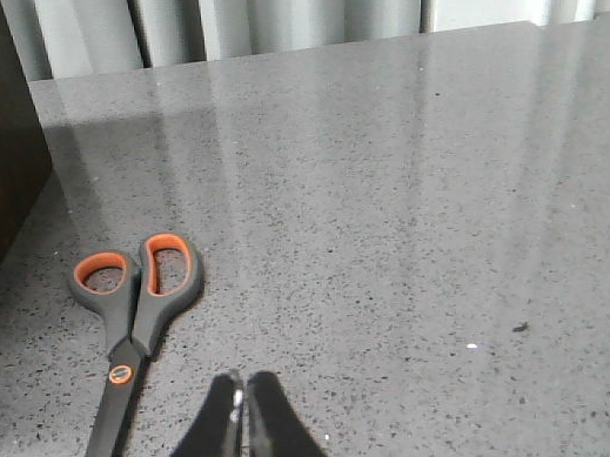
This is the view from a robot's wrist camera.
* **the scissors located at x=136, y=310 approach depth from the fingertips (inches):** 6.9
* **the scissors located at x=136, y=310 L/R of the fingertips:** left
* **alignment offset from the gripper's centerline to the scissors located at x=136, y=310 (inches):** left 2.1, then down 2.4
